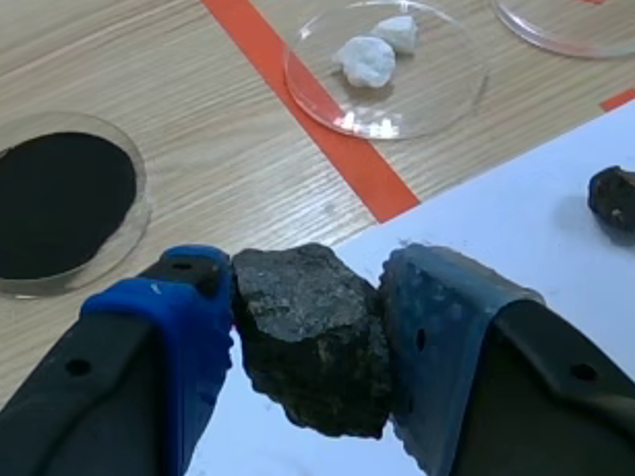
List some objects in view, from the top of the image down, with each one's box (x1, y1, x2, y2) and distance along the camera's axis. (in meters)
1. white chunk: [372, 14, 418, 56]; 0.371 m
2. white chunk: [335, 35, 395, 89]; 0.360 m

